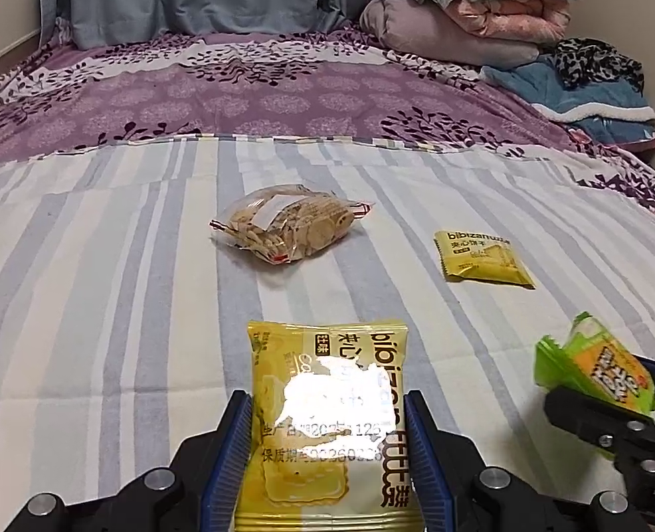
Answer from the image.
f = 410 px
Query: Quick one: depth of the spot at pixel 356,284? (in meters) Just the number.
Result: 0.276
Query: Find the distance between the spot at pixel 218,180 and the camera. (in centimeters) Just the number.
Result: 39.7
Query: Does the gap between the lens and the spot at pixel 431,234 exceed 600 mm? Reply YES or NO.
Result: NO
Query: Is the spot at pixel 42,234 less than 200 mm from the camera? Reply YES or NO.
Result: NO
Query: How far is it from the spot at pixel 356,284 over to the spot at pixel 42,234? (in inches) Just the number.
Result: 11.0
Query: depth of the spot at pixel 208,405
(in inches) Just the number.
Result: 7.7
